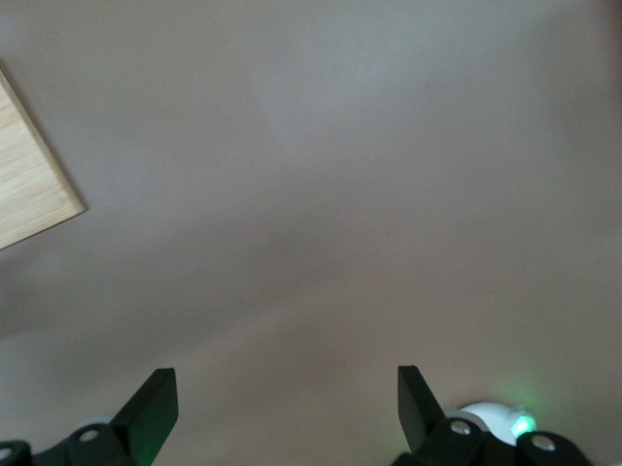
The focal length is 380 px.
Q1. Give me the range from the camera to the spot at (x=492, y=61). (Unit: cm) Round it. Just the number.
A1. 52

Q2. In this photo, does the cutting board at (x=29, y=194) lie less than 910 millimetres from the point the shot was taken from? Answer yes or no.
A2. yes

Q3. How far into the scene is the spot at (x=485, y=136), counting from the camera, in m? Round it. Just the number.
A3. 0.55

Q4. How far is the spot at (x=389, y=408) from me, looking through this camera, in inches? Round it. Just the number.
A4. 27

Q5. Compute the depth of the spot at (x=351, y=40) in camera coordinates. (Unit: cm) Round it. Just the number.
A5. 51

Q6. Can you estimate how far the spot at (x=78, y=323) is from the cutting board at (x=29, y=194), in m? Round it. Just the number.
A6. 0.23

